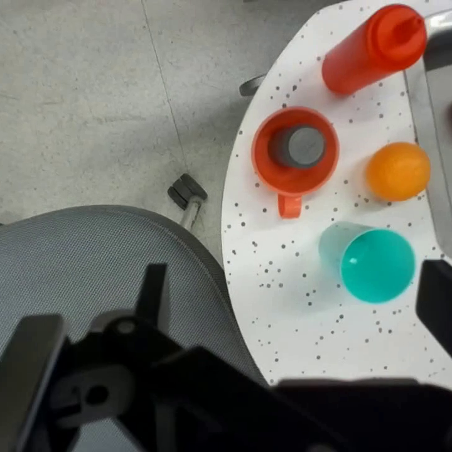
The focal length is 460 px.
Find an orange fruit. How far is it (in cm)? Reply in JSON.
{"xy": [398, 171], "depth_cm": 31.2}
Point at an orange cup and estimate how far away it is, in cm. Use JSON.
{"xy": [293, 181], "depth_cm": 30.9}
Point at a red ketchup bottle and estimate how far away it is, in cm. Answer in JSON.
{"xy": [368, 49], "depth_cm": 25.2}
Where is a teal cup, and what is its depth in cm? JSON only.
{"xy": [376, 265], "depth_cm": 29.4}
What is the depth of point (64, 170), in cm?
90.3
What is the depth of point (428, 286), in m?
0.149
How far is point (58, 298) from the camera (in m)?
0.448
